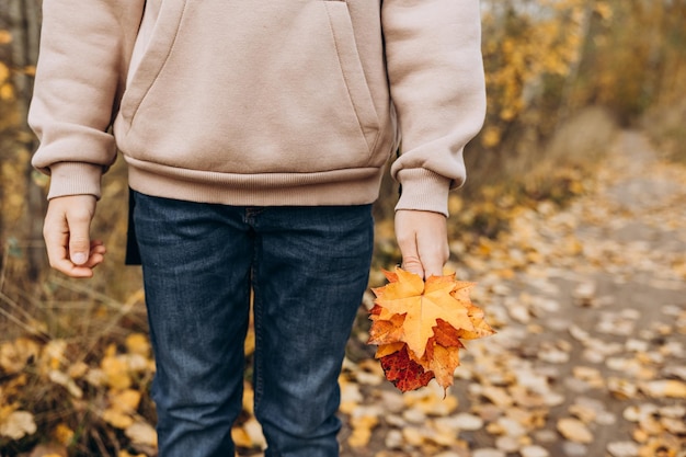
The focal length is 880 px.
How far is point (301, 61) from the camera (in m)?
1.246
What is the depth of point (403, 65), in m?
1.325
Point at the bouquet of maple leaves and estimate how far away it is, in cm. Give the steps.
Pixel: (423, 328)
Edges: (397, 387), (446, 275)
Size in the image = √((446 − 397)² + (387 − 275)²) = 122 px
Real size ≈ 17.4 cm
Distance = focal length × real size ÷ size in the image = 880 × 17.4 ÷ 122 = 125.5 cm
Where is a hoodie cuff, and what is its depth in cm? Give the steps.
Pixel: (423, 191)
Edges: (398, 180), (447, 198)
Size in the image = √((447 − 398)² + (198 − 180)²) = 52 px
Real size ≈ 7.9 cm
Distance = focal length × real size ÷ size in the image = 880 × 7.9 ÷ 52 = 133.7 cm
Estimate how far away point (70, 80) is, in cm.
132.7
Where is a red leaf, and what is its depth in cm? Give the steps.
Pixel: (404, 370)
Edges: (381, 357), (426, 384)
Size in the image = √((426 − 381)² + (384 − 357)²) = 52 px
Real size ≈ 7.6 cm
Distance = focal length × real size ÷ size in the image = 880 × 7.6 ÷ 52 = 128.6 cm
